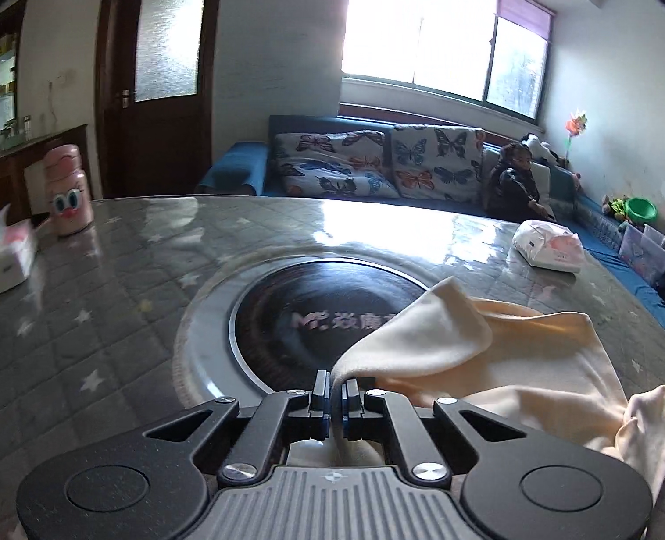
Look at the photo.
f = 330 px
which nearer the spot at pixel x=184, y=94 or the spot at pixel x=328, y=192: the spot at pixel x=328, y=192
